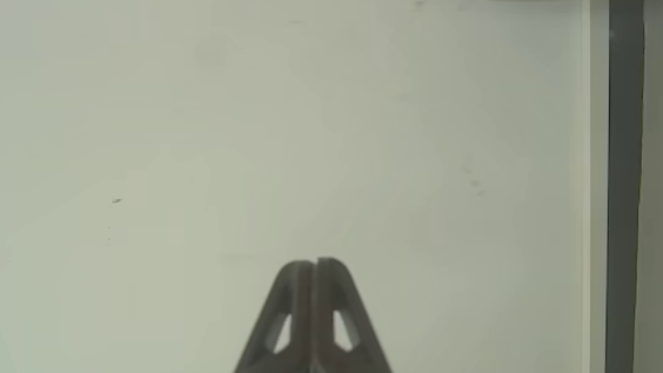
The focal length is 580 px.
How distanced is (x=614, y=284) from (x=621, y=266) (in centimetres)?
2.3

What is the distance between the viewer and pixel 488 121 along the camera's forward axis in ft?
2.06

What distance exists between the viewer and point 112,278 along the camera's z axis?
0.60 meters

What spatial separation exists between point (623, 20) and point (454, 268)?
324 millimetres

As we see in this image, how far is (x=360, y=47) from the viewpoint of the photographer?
0.59 metres

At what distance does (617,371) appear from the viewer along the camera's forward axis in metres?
0.73

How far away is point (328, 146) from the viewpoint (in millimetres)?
607

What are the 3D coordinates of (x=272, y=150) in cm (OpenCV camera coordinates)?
(-6.1, -3.7, 59.9)

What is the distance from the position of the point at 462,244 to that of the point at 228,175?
0.27m

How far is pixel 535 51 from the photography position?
24.41 inches

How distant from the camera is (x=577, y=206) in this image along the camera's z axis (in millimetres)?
671

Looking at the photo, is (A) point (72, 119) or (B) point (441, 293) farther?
(B) point (441, 293)

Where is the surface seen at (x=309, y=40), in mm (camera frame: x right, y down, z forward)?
(-21, -144, 581)

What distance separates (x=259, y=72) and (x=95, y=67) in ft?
0.51

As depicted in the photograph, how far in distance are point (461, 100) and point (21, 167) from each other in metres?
0.45

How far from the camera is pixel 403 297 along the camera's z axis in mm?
659

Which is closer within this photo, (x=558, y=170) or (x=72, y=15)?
(x=72, y=15)

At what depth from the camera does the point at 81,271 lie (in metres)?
0.60

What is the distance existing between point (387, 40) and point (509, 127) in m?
0.17

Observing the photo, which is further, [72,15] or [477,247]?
[477,247]

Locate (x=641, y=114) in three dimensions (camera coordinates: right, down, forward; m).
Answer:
(0.350, -0.081, 0.654)
